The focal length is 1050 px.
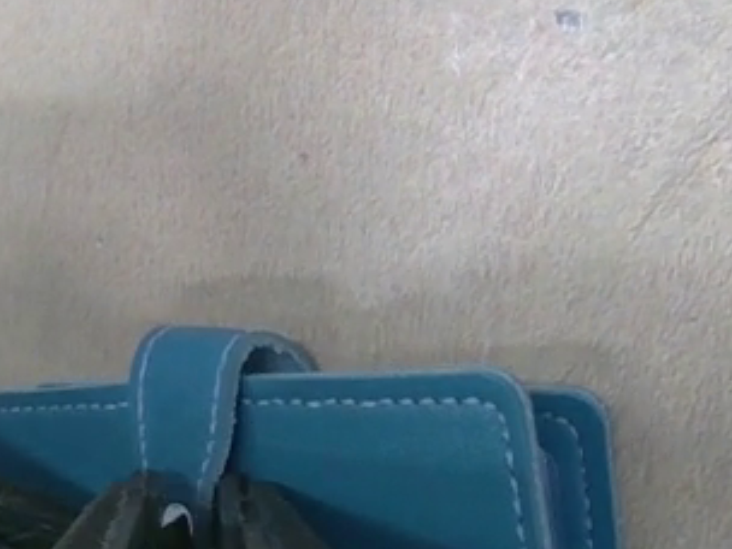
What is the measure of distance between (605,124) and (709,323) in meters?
0.028

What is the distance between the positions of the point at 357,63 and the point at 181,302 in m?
0.050

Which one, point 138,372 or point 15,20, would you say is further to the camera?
point 15,20

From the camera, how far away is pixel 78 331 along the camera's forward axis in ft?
0.603

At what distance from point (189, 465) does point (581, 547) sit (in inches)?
2.12

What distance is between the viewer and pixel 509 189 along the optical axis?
0.473ft

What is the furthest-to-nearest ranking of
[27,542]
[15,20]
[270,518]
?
[15,20], [27,542], [270,518]

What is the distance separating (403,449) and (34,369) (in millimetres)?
87

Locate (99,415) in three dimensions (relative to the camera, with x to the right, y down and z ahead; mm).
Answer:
(-41, 22, 157)

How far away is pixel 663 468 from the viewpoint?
0.142 meters

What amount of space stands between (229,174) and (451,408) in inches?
2.18

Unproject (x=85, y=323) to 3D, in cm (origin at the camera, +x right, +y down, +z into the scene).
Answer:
(-5.0, 0.9, 18.3)

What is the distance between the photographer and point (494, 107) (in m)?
0.143

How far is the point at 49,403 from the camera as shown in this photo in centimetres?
16.4

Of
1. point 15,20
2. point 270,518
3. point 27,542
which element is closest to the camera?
point 270,518

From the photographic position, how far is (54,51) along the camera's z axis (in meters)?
0.174

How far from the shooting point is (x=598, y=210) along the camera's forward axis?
140mm

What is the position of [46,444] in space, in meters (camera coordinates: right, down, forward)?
(-0.052, 0.028, 0.165)

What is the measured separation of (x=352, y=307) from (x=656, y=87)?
0.171ft

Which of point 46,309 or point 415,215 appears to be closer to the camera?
point 415,215

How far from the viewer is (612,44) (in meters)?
0.135

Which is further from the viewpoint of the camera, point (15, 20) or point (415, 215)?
point (15, 20)

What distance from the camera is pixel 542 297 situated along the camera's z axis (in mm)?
145
